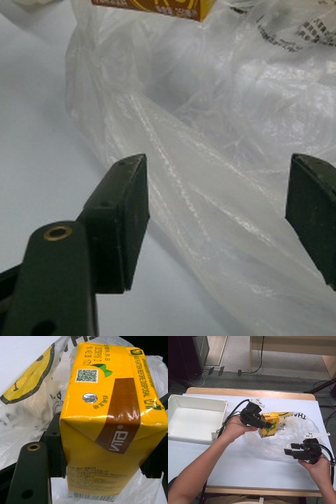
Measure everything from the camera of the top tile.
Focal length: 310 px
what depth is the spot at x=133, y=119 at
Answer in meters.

I'd say 0.222 m.

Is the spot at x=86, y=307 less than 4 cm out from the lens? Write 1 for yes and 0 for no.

0

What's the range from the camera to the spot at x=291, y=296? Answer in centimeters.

Approximately 13.2 cm.

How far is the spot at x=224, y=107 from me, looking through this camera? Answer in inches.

About 7.6 in from the camera.

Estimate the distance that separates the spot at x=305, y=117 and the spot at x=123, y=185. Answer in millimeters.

Approximately 129 mm.

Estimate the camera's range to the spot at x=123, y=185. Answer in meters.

I'd estimate 0.082 m.

